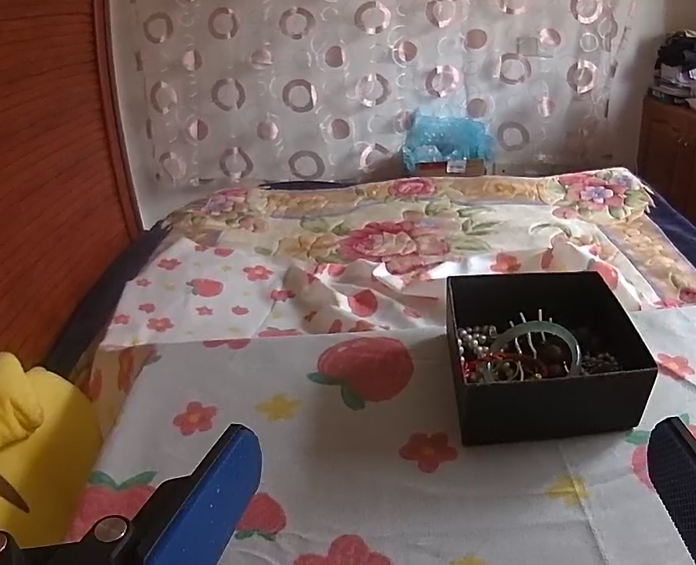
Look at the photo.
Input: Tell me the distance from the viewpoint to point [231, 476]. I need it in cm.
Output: Point [231, 476] sits about 9.9 cm away.
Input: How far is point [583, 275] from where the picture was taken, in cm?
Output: Close to 35.6 cm.
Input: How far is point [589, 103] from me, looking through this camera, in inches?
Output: Somewhere near 74.9 in.
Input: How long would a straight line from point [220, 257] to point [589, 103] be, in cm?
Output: It's about 176.6 cm.
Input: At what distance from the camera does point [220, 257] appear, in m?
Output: About 1.121 m.
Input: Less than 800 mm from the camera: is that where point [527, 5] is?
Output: no
